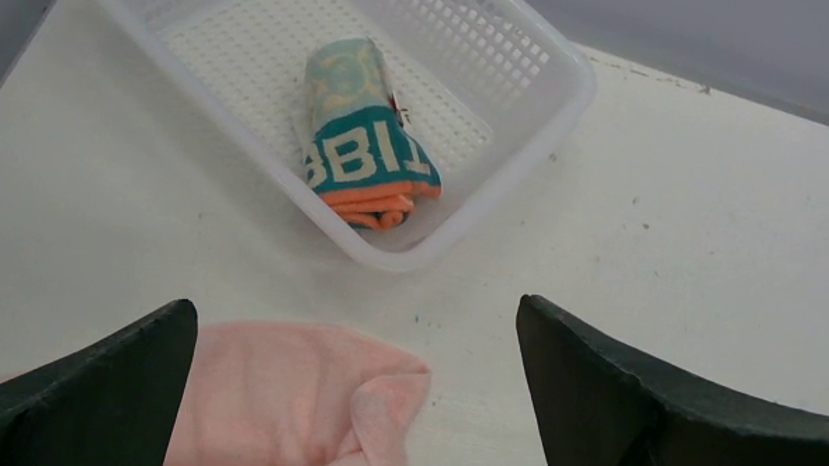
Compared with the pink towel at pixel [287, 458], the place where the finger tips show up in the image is higher.
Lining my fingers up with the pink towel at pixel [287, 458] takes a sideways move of 5.6 cm to the left.
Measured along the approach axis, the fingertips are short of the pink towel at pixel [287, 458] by 3.6 cm.
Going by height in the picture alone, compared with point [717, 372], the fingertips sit higher.
